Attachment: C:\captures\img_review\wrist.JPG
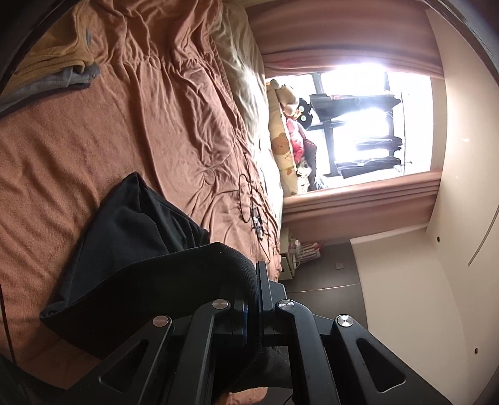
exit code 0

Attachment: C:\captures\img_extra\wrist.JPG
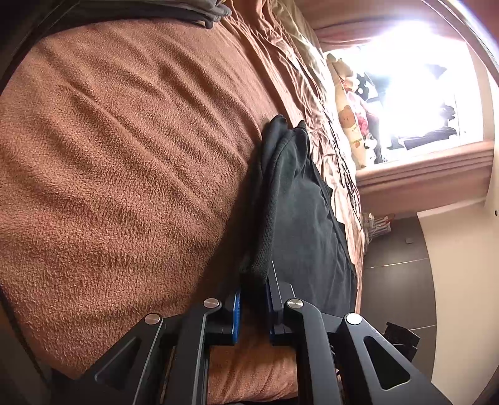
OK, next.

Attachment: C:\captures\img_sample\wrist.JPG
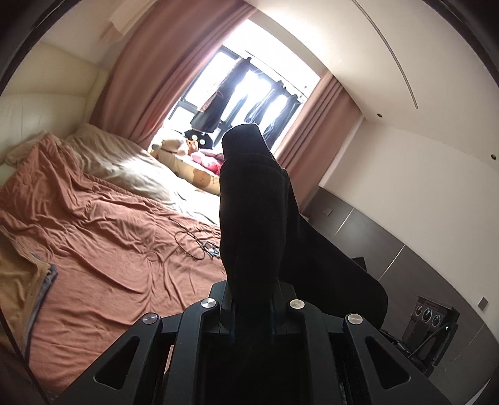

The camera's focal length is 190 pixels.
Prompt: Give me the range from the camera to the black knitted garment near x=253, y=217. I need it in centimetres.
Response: 8.1

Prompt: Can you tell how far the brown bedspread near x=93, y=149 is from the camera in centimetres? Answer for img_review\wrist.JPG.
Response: 20.4

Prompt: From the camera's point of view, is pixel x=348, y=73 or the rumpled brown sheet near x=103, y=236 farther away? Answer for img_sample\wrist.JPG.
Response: pixel x=348, y=73

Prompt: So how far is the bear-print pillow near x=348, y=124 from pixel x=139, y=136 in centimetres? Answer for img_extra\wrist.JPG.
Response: 178.8

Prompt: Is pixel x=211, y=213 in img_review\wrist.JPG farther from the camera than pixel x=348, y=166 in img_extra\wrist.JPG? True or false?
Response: False.

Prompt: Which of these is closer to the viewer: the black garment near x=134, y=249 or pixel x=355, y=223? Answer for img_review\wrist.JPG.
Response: black garment near x=134, y=249

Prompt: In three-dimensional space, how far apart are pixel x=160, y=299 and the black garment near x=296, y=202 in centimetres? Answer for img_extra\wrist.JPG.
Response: 19.5

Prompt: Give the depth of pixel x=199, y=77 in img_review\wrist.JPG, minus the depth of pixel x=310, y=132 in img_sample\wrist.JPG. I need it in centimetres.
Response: -131.5

